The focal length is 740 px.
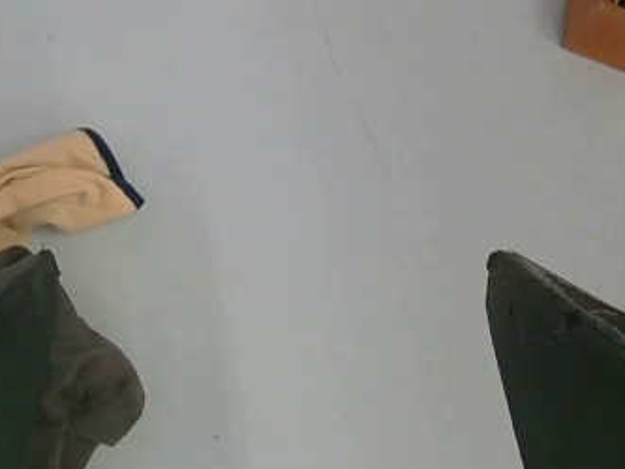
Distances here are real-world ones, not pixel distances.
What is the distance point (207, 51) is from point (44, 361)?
338 mm

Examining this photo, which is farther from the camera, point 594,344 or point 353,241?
point 353,241

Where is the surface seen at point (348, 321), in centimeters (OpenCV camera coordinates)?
(1.9, 4.7, 40.6)

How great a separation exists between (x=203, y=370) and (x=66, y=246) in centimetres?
9.7

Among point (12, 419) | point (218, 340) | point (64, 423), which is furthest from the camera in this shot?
point (218, 340)

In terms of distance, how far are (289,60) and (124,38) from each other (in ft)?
0.341

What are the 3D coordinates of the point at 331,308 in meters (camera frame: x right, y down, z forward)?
(0.010, 0.040, 0.407)

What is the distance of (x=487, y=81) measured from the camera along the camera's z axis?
0.494 metres

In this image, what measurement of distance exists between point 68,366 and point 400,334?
182 mm

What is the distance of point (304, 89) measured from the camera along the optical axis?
457 millimetres

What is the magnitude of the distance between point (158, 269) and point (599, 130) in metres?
0.311

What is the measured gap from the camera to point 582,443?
10.8 cm

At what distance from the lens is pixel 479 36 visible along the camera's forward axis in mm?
507

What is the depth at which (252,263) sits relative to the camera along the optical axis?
40.5cm

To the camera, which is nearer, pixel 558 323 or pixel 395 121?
pixel 558 323

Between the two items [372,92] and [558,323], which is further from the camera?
[372,92]

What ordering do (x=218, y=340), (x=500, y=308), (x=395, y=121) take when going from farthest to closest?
(x=395, y=121) > (x=218, y=340) > (x=500, y=308)

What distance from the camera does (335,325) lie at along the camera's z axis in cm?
40.3

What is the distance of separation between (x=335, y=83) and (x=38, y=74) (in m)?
0.181

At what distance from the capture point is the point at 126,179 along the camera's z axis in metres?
0.406

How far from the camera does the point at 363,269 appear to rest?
42.0cm

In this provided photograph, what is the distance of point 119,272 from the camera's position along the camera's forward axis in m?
0.385

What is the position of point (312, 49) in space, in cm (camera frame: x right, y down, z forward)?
(0.0, -12.0, 46.9)
